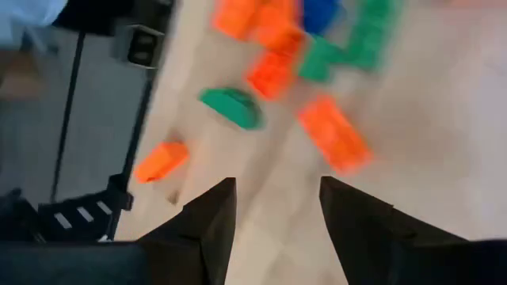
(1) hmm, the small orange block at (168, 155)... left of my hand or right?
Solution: left
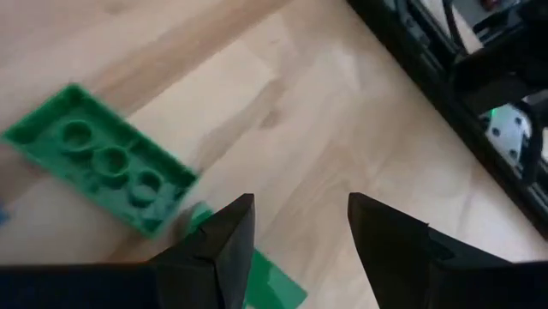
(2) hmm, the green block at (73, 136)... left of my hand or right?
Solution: left
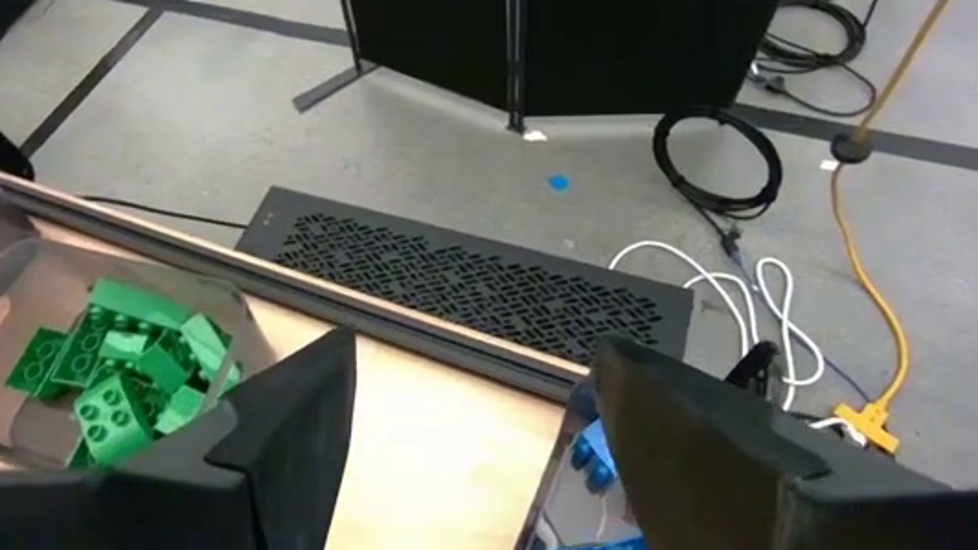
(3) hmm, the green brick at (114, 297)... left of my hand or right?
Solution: left
